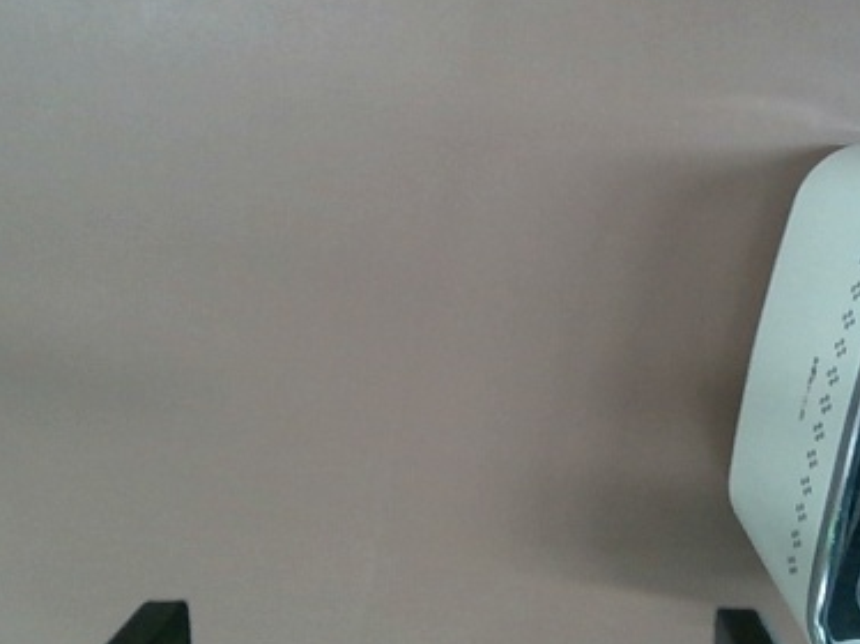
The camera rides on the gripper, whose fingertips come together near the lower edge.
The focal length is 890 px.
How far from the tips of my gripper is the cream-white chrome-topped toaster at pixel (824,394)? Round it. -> roughly 0.28 meters
